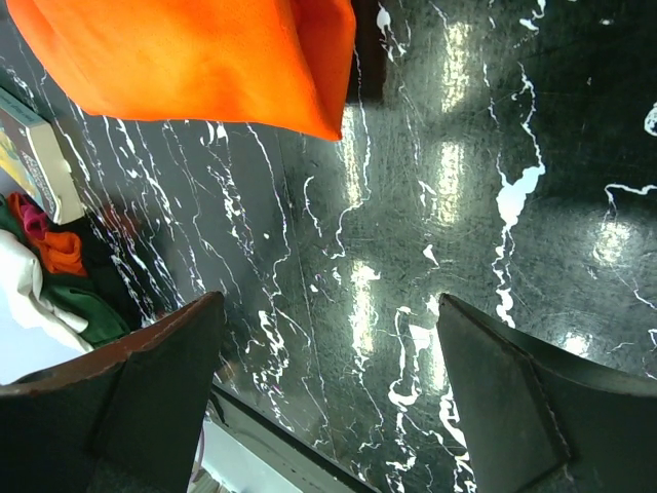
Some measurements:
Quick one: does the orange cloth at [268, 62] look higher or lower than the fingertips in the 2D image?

higher

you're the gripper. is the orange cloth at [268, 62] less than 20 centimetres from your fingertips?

yes

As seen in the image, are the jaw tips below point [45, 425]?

no

